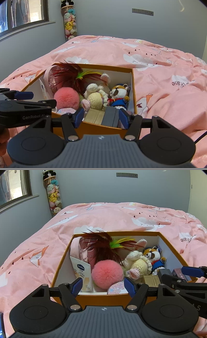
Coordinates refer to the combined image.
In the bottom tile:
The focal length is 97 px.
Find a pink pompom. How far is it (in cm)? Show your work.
Pixel: (107, 273)
Edge pixels: (99, 261), (113, 283)
Span in pixels = √((113 - 99)² + (283 - 261)²) = 26 px
Physical span ≈ 6.8 cm
Distance = focal length · physical span / span in pixels = 97 · 6.8 / 26 = 25.4 cm
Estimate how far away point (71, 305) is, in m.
0.062
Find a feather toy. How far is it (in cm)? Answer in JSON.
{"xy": [103, 246], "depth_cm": 28.5}
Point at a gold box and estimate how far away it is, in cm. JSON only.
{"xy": [151, 280], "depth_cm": 21.8}
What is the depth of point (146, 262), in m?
0.261
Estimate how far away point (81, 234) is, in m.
0.298
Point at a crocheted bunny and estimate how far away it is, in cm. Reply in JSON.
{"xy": [137, 266], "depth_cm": 24.9}
